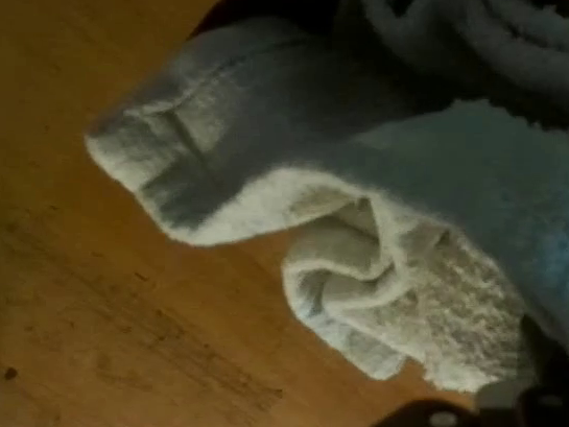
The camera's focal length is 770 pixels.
Between the towel at <494, 174> and the spot at <231, 89>, the one more in the foreground is the towel at <494, 174>.
The estimated depth of the spot at <563, 56> from the camera is 0.167 m.
Of the spot at <97, 0> and the spot at <281, 48>, nearest the camera position is the spot at <281, 48>.
The spot at <415, 7> sits 0.192 m from the camera.
